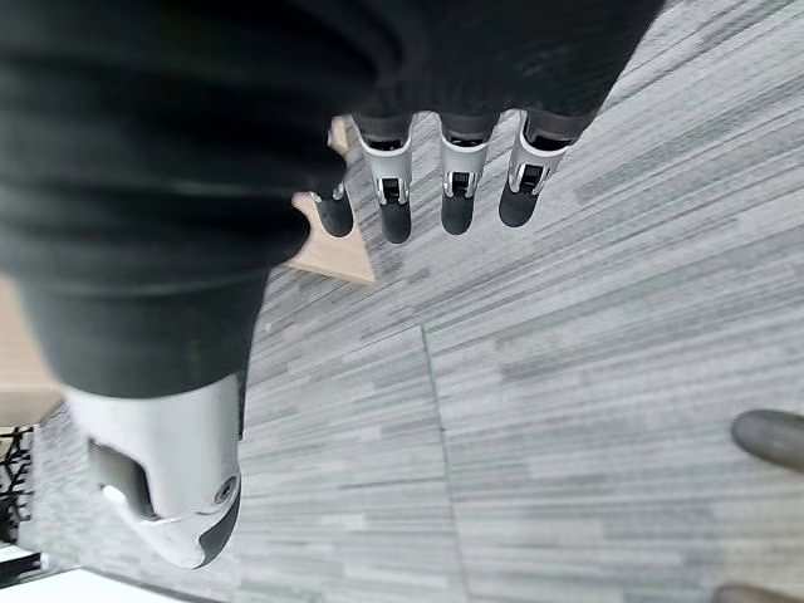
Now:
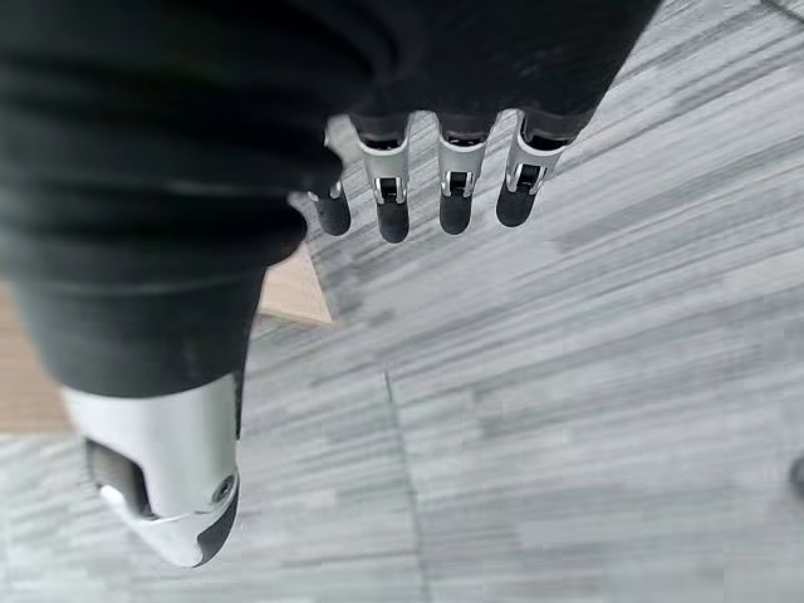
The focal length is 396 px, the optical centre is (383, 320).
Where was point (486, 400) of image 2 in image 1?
[508, 347]
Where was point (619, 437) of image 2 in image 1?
[627, 379]
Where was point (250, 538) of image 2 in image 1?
[316, 465]
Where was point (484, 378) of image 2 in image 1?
[505, 327]
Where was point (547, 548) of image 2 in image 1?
[556, 478]
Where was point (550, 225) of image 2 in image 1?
[570, 179]
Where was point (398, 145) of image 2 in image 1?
on the gripper
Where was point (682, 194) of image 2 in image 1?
[702, 134]
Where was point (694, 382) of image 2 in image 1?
[703, 324]
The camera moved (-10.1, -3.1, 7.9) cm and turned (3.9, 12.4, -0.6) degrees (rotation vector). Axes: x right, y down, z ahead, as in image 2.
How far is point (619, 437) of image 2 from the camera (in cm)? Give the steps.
In image 1: (627, 379)
Lens distortion: small
With the camera's turn undone = (627, 379) rotated by (-3.9, -12.4, 0.6) degrees = (523, 402)
Shift in x = 523 − 619 = -96 px
Pixels from centre = 523 − 383 = 140 px
Depth = (focal length × move right − pixels from centre × move ahead) / shift = (396 × (-10.1) − 140 × 7.9) / (-96) = (-3999.6 − 1106) / (-96) = -5105.6 / (-96) = 53.2 cm
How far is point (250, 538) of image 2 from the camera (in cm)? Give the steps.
In image 1: (316, 465)
Lens distortion: small
With the camera's turn undone = (316, 465) rotated by (-3.9, -12.4, 0.6) degrees = (218, 506)
Shift in x = 218 − 250 = -32 px
Pixels from centre = 218 − 383 = -165 px
Depth = (focal length × move right − pixels from centre × move ahead) / shift = (396 × (-10.1) − (-165) × 7.9) / (-32) = (-3999.6 − (-1303.5)) / (-32) = -2696.1 / (-32) = 84.3 cm
